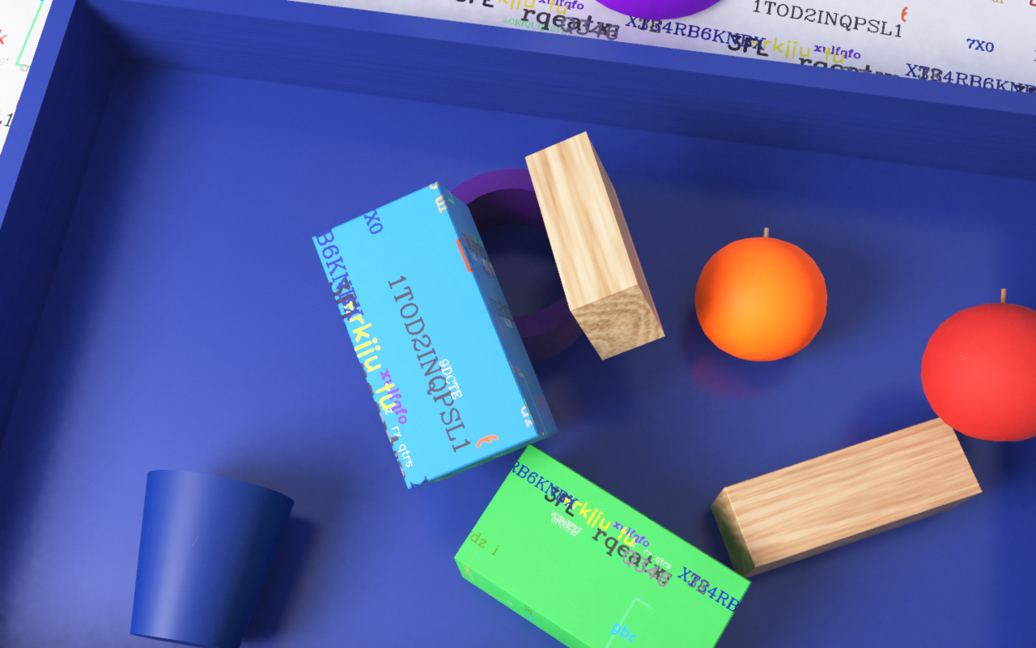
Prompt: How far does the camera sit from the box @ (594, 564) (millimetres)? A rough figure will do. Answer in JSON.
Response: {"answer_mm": 553}

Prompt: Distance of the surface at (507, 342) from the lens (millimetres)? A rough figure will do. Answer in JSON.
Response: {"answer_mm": 556}

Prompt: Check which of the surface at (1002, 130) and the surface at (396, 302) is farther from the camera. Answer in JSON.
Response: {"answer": "surface at (1002, 130)"}

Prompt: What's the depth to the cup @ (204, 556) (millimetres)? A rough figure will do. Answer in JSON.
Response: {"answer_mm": 561}

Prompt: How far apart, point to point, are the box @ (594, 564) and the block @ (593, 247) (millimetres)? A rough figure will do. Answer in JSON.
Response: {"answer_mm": 151}

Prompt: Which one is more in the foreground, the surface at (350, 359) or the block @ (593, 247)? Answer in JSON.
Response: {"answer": "block @ (593, 247)"}

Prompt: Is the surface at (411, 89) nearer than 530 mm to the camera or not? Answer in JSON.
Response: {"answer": false}

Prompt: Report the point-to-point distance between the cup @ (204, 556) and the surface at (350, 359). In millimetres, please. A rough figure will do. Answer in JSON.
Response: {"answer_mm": 150}

